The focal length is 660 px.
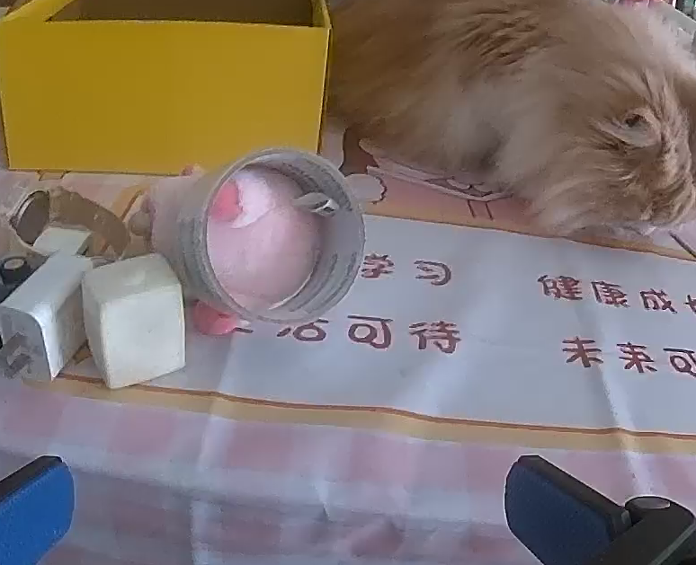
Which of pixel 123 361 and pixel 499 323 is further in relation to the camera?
pixel 499 323

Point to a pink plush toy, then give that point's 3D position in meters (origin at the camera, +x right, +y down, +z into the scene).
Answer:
[258,243], at (-0.043, -0.019, 0.322)

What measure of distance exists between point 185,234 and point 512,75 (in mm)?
293

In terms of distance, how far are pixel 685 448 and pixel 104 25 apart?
0.431 m

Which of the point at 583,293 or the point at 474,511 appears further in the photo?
the point at 583,293

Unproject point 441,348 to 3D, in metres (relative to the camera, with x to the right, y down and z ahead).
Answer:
(0.050, 0.035, 0.353)

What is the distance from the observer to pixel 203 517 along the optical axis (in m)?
0.270

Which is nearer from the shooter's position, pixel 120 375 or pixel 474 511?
pixel 474 511

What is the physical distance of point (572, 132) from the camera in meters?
0.449

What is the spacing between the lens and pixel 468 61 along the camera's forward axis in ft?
1.605

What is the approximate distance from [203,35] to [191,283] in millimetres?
201

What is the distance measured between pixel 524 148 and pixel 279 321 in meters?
0.259

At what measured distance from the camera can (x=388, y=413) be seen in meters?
0.310

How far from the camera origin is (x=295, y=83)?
0.439m

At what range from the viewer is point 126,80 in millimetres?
426

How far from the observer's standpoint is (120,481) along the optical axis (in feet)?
0.862

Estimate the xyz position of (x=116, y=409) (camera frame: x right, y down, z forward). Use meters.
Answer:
(-0.104, 0.057, 0.288)

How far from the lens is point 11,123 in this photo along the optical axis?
0.438m

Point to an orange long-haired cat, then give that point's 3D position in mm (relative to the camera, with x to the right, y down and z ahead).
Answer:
[532,90], at (135, -139, 461)
